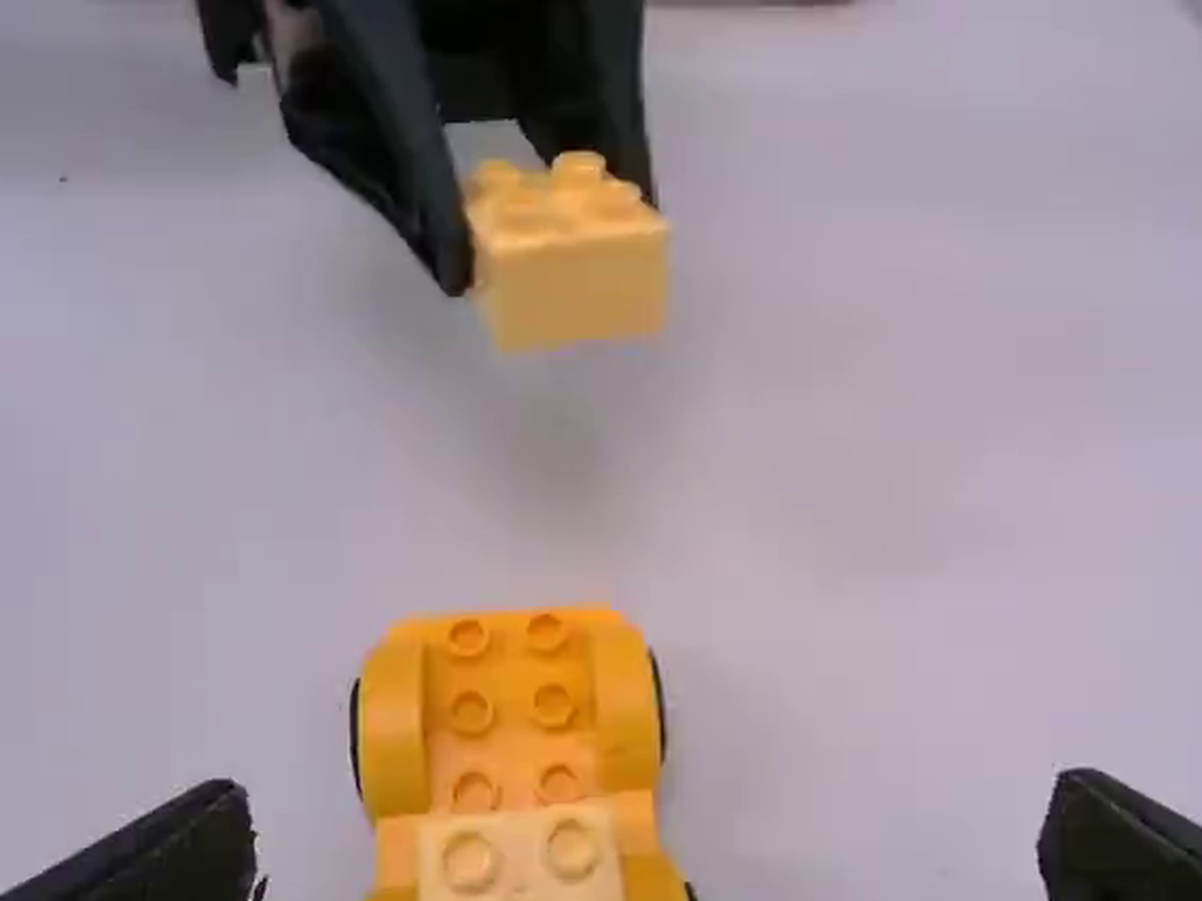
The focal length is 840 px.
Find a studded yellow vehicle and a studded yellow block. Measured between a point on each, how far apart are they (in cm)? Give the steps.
Studded yellow vehicle: at (528, 895), depth ≈ 13.1 cm
Studded yellow block: at (571, 244), depth ≈ 13.8 cm
Gap across the image ≈ 10.5 cm
Depth gap = 13.8 - 13.1 = 0.7 cm
Total distance = √(gap across the image² + depth gap²) = √(10.5² + 0.7²) = 10.5 cm
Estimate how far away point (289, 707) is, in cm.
18.5
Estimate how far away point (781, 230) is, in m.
0.303
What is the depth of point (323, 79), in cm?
17.5
